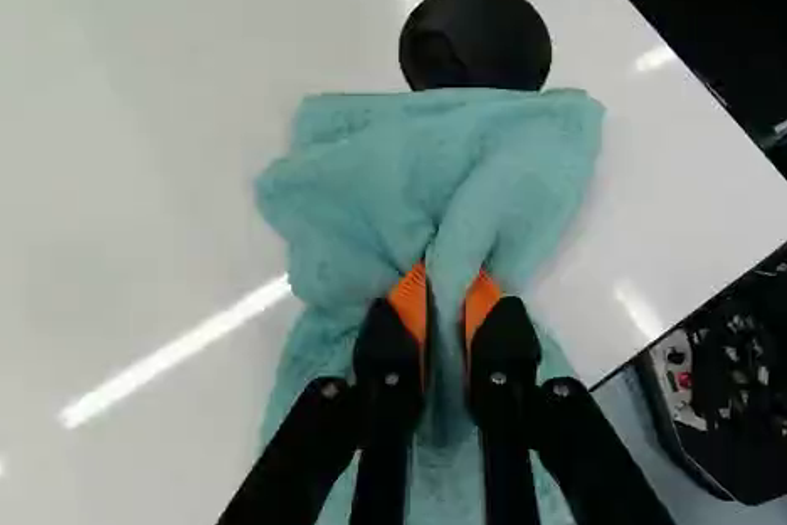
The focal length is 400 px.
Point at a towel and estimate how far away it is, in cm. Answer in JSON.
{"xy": [464, 179], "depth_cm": 18.3}
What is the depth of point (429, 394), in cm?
14.7
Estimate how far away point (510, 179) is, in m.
0.17
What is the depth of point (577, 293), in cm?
20.3
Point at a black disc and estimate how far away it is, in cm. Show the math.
Position in the image: (471, 34)
Edge pixels: (401, 37), (549, 37)
Span in the image = 549 - 401 = 148 px
Real span ≈ 8.6 cm
Distance = focal length × real span / span in the image = 400 × 8.6 / 148 = 23.2 cm
